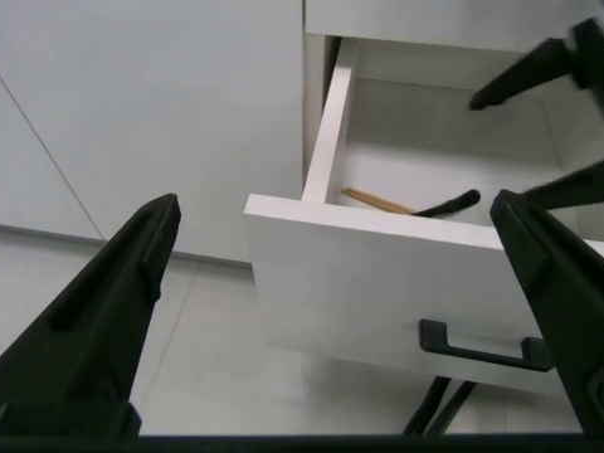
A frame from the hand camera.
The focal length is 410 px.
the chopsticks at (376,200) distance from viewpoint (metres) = 0.478
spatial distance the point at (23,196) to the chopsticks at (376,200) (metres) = 0.602
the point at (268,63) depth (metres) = 0.431
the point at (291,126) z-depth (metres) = 0.486
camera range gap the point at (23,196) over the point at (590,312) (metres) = 0.613
